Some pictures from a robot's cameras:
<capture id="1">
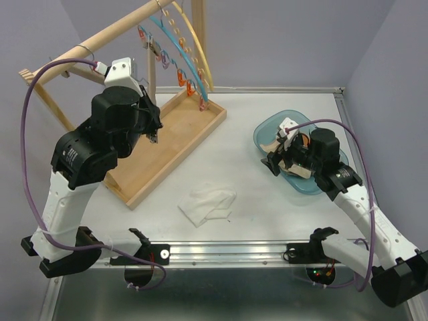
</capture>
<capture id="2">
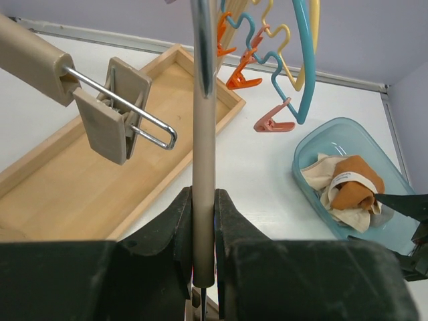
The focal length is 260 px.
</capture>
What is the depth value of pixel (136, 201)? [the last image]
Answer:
565 millimetres
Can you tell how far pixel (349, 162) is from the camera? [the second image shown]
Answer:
635 millimetres
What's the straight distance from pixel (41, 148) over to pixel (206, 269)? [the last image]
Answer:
519 millimetres
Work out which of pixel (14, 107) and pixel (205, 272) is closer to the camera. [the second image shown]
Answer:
pixel (205, 272)
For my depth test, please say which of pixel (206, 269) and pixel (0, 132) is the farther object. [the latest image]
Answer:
pixel (0, 132)
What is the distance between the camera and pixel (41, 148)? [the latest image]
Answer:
506 millimetres
